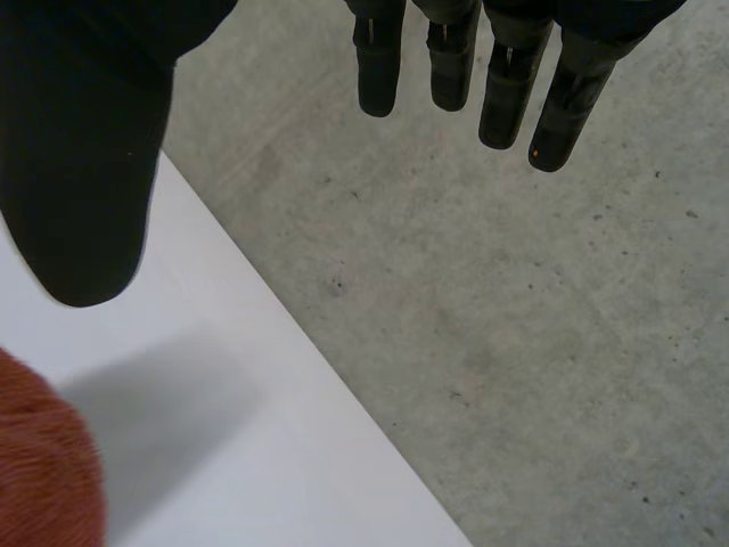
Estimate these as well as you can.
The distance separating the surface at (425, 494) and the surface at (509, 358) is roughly 8 in.
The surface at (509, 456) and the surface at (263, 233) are 17 in apart.
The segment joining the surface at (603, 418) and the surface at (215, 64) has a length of 26 in.
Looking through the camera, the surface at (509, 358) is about 22 in away.
